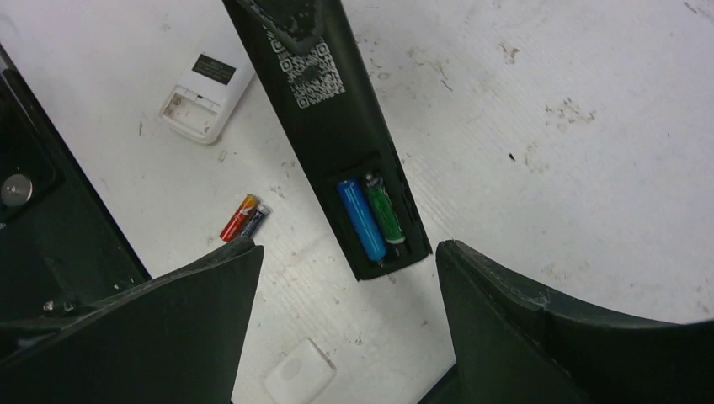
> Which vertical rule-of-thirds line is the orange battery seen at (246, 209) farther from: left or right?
Right.
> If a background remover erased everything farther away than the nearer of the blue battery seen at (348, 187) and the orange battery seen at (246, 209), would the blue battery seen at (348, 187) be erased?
No.
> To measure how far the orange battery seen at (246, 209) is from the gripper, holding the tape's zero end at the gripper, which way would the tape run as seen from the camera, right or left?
Left.
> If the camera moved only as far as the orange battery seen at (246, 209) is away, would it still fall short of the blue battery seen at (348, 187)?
No.
